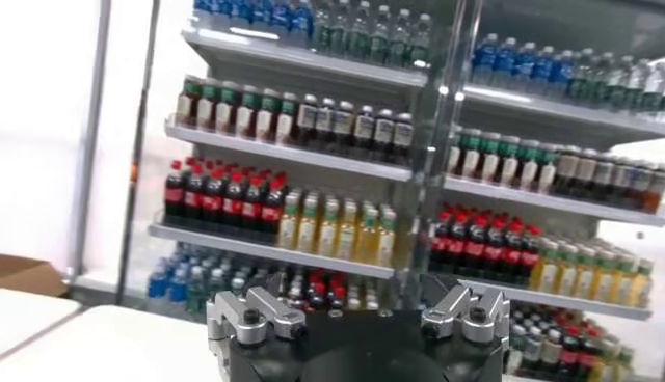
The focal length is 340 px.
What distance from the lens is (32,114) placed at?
5.732 feet

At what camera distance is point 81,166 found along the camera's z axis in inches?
68.73

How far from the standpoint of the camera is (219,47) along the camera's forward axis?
4.036 feet

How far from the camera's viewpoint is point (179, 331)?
1.641 ft

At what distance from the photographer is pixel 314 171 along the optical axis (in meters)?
1.501

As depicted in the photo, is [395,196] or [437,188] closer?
[437,188]

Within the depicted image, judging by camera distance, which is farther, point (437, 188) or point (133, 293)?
point (133, 293)

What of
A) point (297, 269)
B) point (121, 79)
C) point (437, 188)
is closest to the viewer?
point (437, 188)

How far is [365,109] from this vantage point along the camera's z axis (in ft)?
4.053

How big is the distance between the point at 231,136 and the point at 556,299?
1.315m

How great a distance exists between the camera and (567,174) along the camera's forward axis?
1.263 m

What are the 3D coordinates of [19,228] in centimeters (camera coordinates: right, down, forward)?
(-167.5, 17.3, 181.5)

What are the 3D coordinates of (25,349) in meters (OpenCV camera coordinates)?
(-0.370, 0.184, 0.410)

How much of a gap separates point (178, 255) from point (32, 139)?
1145mm

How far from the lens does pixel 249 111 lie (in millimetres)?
1210

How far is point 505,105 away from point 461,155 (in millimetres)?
248

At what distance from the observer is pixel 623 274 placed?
49.46 inches

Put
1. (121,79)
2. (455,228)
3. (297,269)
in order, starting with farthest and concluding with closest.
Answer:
(121,79), (297,269), (455,228)

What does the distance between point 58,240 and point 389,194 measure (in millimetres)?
1767

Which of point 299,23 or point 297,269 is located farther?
point 297,269

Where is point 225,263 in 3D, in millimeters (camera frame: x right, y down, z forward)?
(-418, 261, 1341)

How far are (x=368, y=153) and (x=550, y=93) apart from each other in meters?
0.735

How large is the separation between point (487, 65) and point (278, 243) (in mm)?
1011
